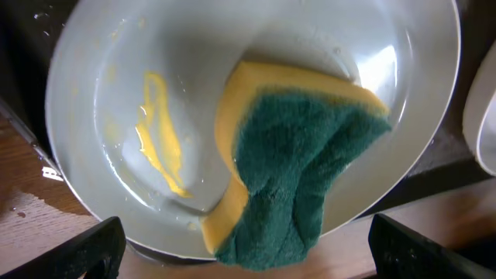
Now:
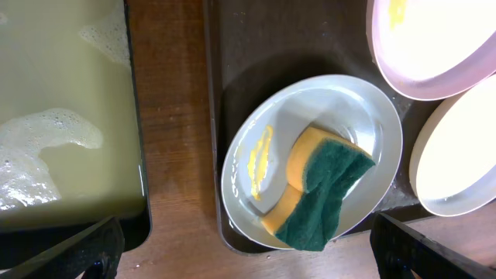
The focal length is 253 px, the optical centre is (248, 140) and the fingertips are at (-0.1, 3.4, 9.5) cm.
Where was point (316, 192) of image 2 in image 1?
[267, 194]
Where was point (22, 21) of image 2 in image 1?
out of view
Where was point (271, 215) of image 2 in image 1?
[214, 216]
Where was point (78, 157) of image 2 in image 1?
out of view
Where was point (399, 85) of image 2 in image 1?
out of view
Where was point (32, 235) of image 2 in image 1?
out of view
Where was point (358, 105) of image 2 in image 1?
out of view
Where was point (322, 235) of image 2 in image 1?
[301, 240]
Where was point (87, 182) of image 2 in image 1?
out of view
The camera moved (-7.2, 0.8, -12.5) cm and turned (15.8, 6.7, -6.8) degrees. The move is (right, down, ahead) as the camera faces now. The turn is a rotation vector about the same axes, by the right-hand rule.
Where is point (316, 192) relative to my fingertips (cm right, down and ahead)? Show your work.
Match in image 1: (267, 194)
Lens distortion: small
Without the rotation = (267, 194) rotated by (-15.8, -6.7, 6.8) degrees = (226, 274)
Disparity in x = 226 - 316 = -90 px
Pixels from centre = 226 - 248 = -22 px
Depth = (focal length · move right - pixels from centre · move ahead) / disparity = (253 · (-7.2) - (-22) · (-12.5)) / (-90) = (-1821.6 - 275) / (-90) = -2096.6 / (-90) = 23.3 cm
Right of the camera = (x - centre x) · depth / focal length = (316 - 248) · 23.3 / 253 = 6.3 cm
Down from the camera = (y - centre y) · depth / focal length = (192 - 140) · 23.3 / 253 = 4.8 cm
From the fingertips = (right, down, depth) - fingertips = (6.3, 4.8, 23.3) - (-0.1, 3.4, 9.5) = (6.4, 1.4, 13.8) cm
If I closed now, would that point be between the fingertips? no
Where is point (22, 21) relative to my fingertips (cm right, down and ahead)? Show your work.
Match in image 1: out of view, so can't triangulate
Depth by eye ≈ 15.9 cm
Right of the camera ≈ -14.5 cm
Down from the camera ≈ -7.6 cm
From the fingertips = (right, down, depth) - fingertips = (-14.5, -7.6, 15.9) - (-0.1, 3.4, 9.5) = (-14.4, -11.0, 6.4) cm
If I closed now, would that point be between the fingertips? no
